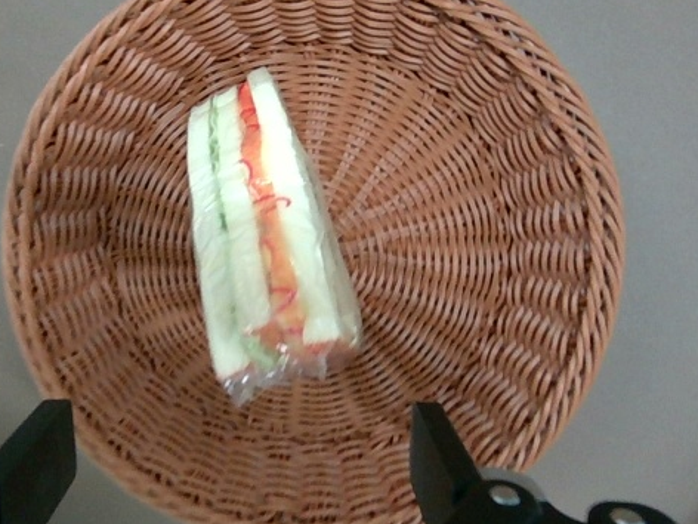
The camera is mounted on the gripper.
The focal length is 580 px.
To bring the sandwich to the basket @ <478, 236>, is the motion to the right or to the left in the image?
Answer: right
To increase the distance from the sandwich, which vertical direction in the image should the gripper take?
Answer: down
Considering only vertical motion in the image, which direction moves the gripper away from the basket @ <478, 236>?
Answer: down
